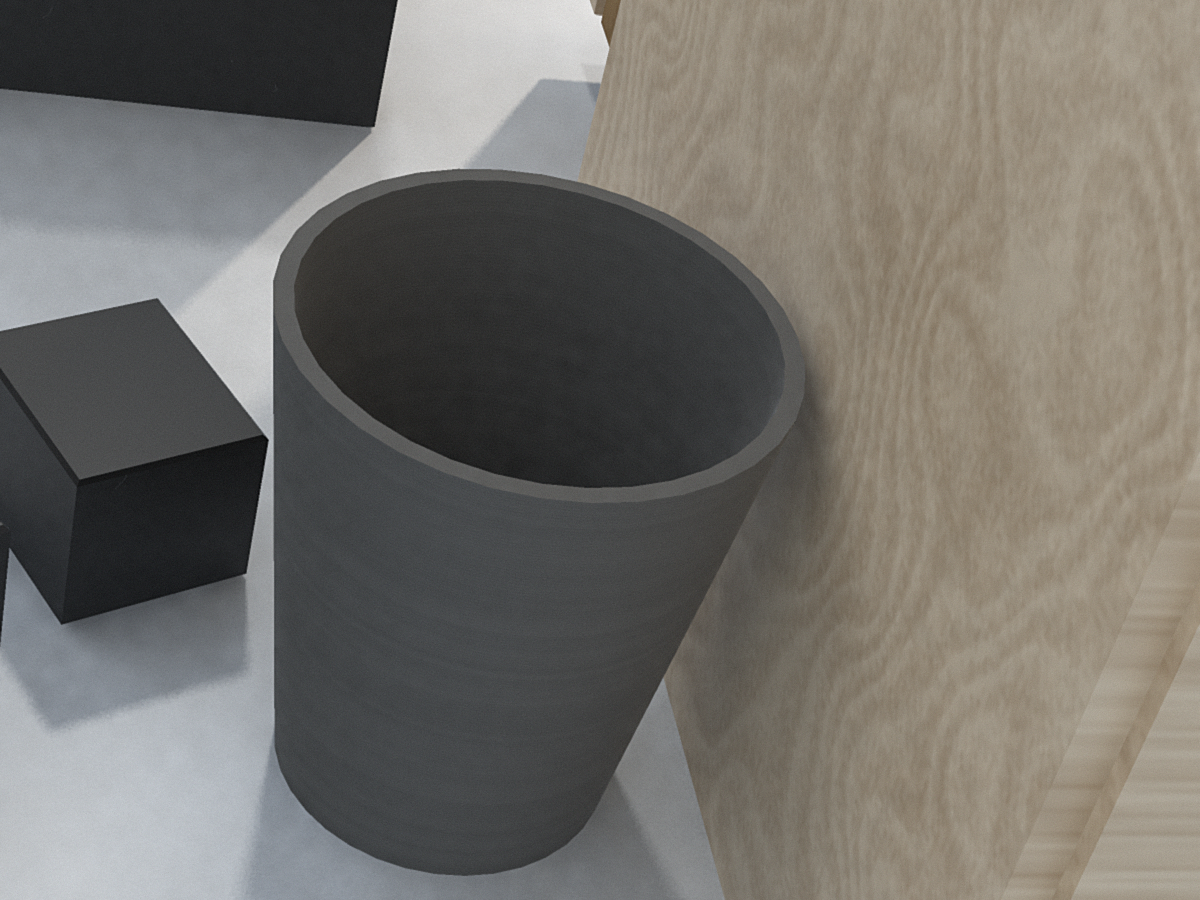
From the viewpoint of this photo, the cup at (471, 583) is 14.7 in away.
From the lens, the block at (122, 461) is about 17.1 in away.
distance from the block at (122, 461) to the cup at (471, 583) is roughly 3.4 in
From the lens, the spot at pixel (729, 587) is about 17.1 in away.
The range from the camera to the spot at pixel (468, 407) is 17.2 in.
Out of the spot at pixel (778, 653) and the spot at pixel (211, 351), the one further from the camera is the spot at pixel (211, 351).
